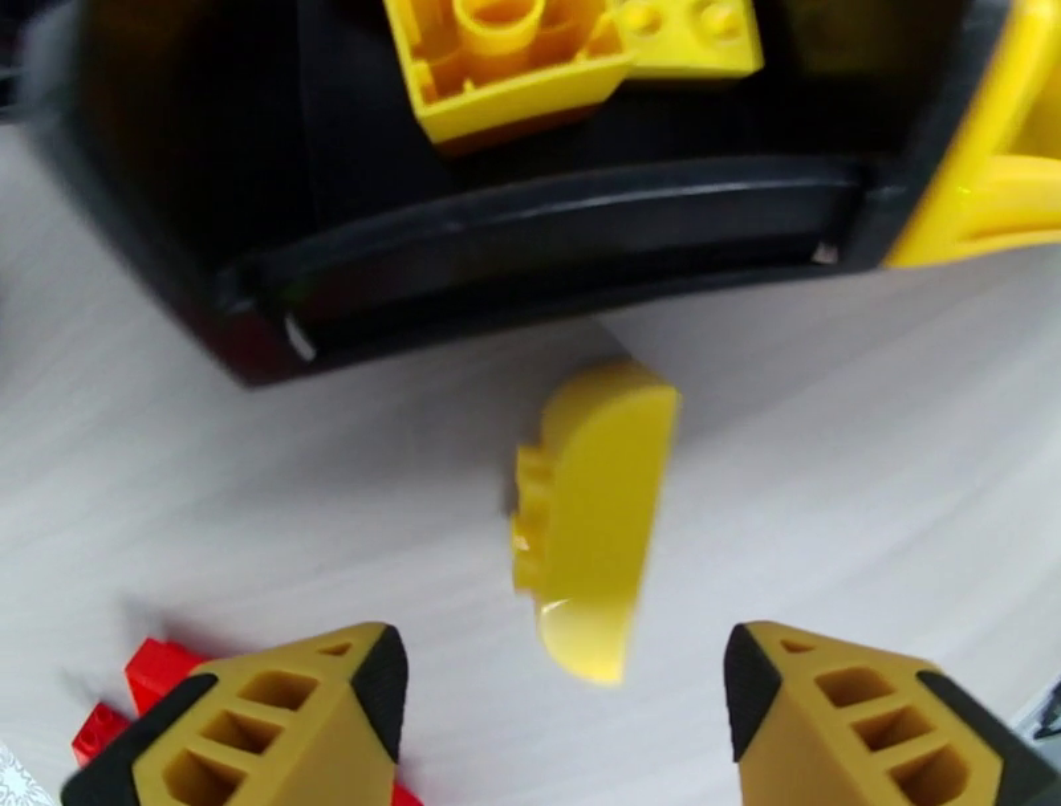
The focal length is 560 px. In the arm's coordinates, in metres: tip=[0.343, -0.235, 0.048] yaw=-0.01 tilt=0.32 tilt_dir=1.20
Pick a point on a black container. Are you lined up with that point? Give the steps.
Black container: at (531, 253)
Going straight down, the gripper lands at: (557, 644)
Offset right in the image ≈ -0.005 m
Offset up in the image ≈ 0.069 m
Image right, in the arm's axes = (cos(yaw), sin(yaw)) = (cos(-0.01), sin(-0.01)) = (1.000, -0.010)
Image up, in the arm's axes = (-sin(yaw), cos(yaw)) = (0.010, 1.000)
Move = offset right · image right + offset up · image up = -0.005 · (1.000, -0.010) + 0.069 · (0.010, 1.000) = (-0.004, 0.069) m
New position = tip + move = (0.343, -0.235) + (-0.004, 0.069) = (0.339, -0.166) m
Length of the move = √((-0.004)² + 0.069²) = 0.069 m
Lined up (within 0.02 m)? 0.069 ≥ 0.02, so no
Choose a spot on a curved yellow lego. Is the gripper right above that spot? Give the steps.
Curved yellow lego: at (589, 517)
Going straight down, the gripper lands at: (557, 644)
Offset right in the image ≈ 0.006 m
Offset up in the image ≈ 0.027 m
Image right, in the arm's axes = (cos(yaw), sin(yaw)) = (cos(-0.01), sin(-0.01)) = (1.000, -0.010)
Image up, in the arm's axes = (-sin(yaw), cos(yaw)) = (0.010, 1.000)
Move = offset right · image right + offset up · image up = 0.006 · (1.000, -0.010) + 0.027 · (0.010, 1.000) = (0.006, 0.027) m
New position = tip + move = (0.343, -0.235) + (0.006, 0.027) = (0.349, -0.208) m
Length of the move = √(0.006² + 0.027²) = 0.028 m
Lined up (within 0.02 m)? 0.028 ≥ 0.02, so no
